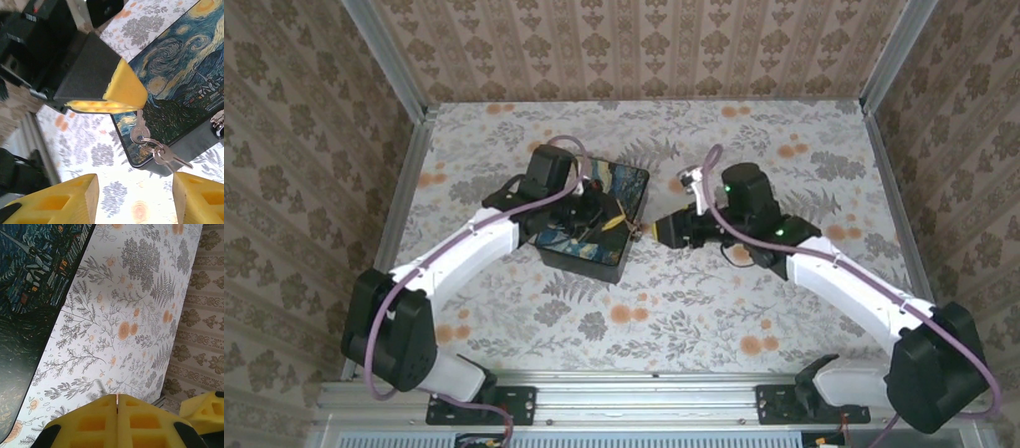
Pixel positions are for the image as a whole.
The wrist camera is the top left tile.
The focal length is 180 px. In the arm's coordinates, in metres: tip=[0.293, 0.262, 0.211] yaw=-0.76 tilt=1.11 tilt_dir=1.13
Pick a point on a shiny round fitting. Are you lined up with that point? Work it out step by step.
Shiny round fitting: at (223, 123)
Where the gripper would land if lowered vertically: (216, 208)
Gap right in the image ≈ 0.041 m
Gap up in the image ≈ 0.083 m
Image right, in the arm's axes = (cos(yaw), sin(yaw)) = (cos(-0.76), sin(-0.76)) = (0.725, -0.689)
Image up, in the arm's axes = (-sin(yaw), cos(yaw)) = (0.689, 0.725)
Move = gap right × image right + gap up × image up = 0.041 × (0.725, -0.689) + 0.083 × (0.689, 0.725) = (0.087, 0.032) m
New position = tip + move = (0.293, 0.262) + (0.087, 0.032) = (0.380, 0.294) m
Distance to move = √(0.087² + 0.032²) = 0.093 m
Lined up (within 0.02 m)? 0.093 ≥ 0.02, so no
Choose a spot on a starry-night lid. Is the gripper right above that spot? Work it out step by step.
Starry-night lid: at (202, 79)
Where the gripper would land if lowered vertically: (216, 208)
Gap right in the image ≈ 0.035 m (measured in the arm's xy plane; from this camera angle, the point appears left of the landing spot)
Gap up in the image ≈ 0.134 m
Image right, in the arm's axes = (cos(yaw), sin(yaw)) = (cos(-0.76), sin(-0.76)) = (0.725, -0.689)
Image up, in the arm's axes = (-sin(yaw), cos(yaw)) = (0.689, 0.725)
Move = gap right × image right + gap up × image up = 0.035 × (0.725, -0.689) + 0.134 × (0.689, 0.725) = (0.118, 0.073) m
New position = tip + move = (0.293, 0.262) + (0.118, 0.073) = (0.411, 0.335) m
Distance to move = √(0.118² + 0.073²) = 0.139 m
Lined up (within 0.02 m)? 0.139 ≥ 0.02, so no
